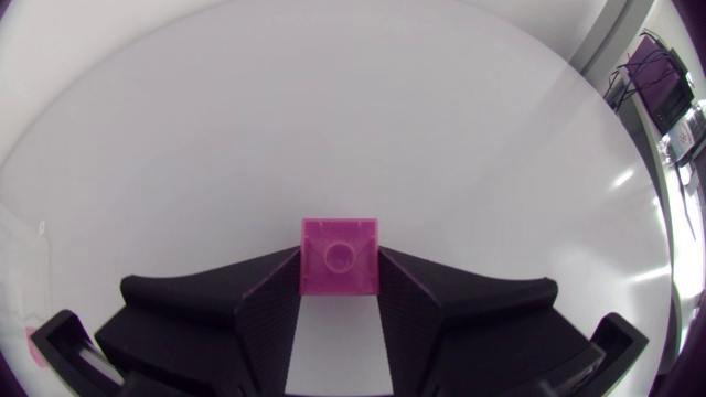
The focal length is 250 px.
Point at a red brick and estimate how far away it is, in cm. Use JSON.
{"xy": [341, 248], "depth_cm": 9.6}
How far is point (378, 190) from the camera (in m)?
0.137
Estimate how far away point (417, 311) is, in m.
0.051
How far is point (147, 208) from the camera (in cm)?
12.7
